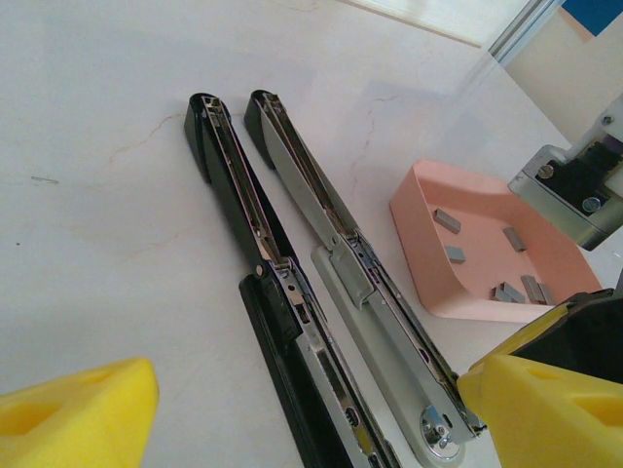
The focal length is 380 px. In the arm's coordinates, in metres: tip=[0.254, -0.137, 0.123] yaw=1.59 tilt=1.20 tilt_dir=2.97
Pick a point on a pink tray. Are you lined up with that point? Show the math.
Pink tray: pixel (419, 234)
Spot straight below the gripper: (208, 458)
Gap right in the image ≈ 0.126 m
Gap up in the image ≈ 0.153 m
Image right, in the arm's axes = (cos(yaw), sin(yaw)) = (cos(1.59), sin(1.59)) = (-0.019, 1.000)
Image up, in the arm's axes = (-sin(yaw), cos(yaw)) = (-1.000, -0.019)
Move = gap right × image right + gap up × image up = 0.126 × (-0.019, 1.000) + 0.153 × (-1.000, -0.019) = (-0.155, 0.123) m
Target = tip + move = (0.254, -0.137) + (-0.155, 0.123) = (0.099, -0.014) m
Distance to move = √((-0.155)² + 0.123²) = 0.198 m
Lined up (within 0.02 m)? 0.198 ≥ 0.02, so no
